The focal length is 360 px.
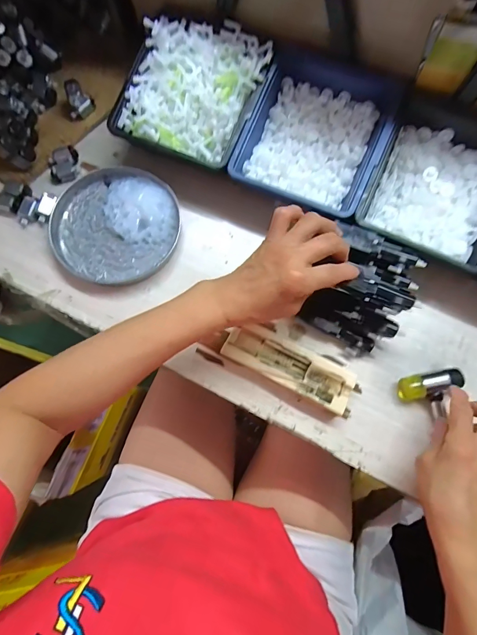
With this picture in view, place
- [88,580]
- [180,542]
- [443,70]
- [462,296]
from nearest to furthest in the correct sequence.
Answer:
[88,580] < [180,542] < [443,70] < [462,296]

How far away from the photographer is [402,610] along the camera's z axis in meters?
0.459

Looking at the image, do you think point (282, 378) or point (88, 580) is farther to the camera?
point (282, 378)

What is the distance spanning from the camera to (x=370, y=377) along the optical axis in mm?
390

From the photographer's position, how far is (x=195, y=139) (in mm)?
402

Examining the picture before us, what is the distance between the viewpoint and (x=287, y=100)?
0.416 meters

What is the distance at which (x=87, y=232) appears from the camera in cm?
42.3

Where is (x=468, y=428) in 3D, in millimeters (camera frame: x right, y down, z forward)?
(203, 98, 315)

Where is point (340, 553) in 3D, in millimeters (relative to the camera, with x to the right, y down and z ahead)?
(126, 291, 438)

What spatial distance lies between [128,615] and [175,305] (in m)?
0.214

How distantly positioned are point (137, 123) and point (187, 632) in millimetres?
447

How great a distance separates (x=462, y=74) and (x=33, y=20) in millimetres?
512

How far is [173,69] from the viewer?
15.36 inches

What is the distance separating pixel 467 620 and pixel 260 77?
527mm

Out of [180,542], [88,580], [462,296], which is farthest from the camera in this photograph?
[462,296]

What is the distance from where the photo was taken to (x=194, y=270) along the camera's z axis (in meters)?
0.422

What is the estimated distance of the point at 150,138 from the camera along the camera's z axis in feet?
1.291

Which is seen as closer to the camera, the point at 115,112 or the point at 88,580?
the point at 88,580

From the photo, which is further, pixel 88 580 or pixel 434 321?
pixel 434 321

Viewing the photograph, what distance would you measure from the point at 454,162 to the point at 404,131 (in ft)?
0.215

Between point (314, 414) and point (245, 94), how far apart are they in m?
0.359

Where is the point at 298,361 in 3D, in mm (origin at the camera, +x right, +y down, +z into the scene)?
(64, 47, 377)

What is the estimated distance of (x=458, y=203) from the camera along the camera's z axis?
1.294 feet
